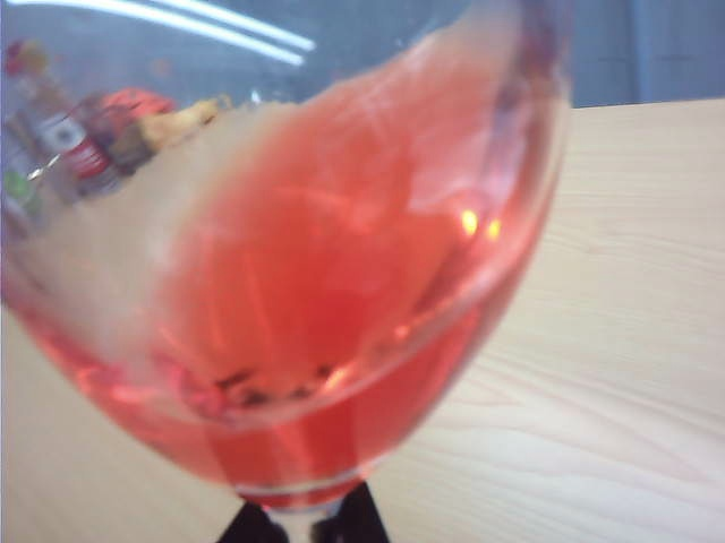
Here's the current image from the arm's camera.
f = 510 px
the spot at pixel (527, 348) or the spot at pixel (664, 195) in front: the spot at pixel (527, 348)
the spot at pixel (564, 246) depth from viewpoint: 38.1 cm
camera range to the spot at pixel (421, 429): 29.6 cm
farther from viewpoint the spot at pixel (503, 442) vs the spot at pixel (559, 251): the spot at pixel (559, 251)
